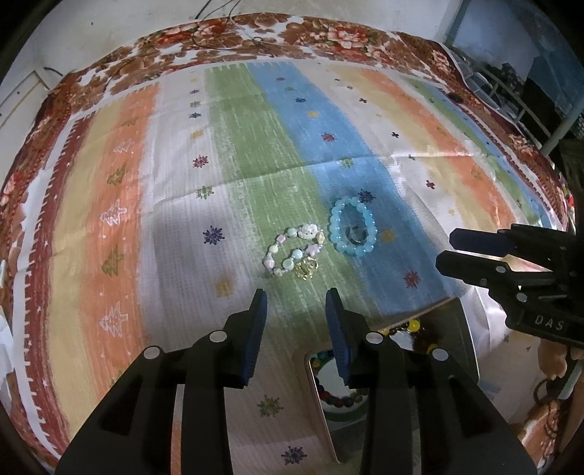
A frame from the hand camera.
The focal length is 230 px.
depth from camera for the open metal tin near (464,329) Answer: Around 14.4 cm.
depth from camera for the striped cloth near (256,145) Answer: Around 28.8 cm.
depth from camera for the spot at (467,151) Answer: Around 39.8 cm.
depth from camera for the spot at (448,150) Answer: Around 37.3 cm.
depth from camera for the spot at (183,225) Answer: Around 22.4 cm.
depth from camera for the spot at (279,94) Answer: Around 36.2 cm.
